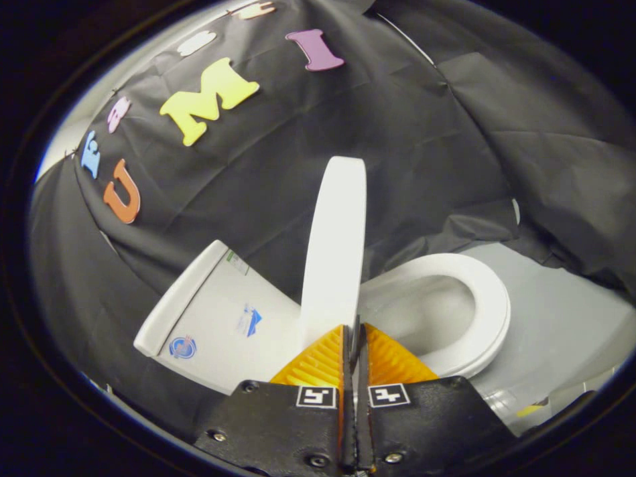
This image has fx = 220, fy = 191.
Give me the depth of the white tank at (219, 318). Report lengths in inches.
14.8 in, roughly.
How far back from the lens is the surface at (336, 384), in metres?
The surface at (336, 384) sits about 0.076 m away.
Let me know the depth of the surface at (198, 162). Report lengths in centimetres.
Approximately 78.2 cm.
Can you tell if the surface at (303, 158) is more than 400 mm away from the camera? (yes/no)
Yes.
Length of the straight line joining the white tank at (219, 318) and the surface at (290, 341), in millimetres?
I'd say 201 mm.
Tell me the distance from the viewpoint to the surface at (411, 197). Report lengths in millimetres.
929 mm.
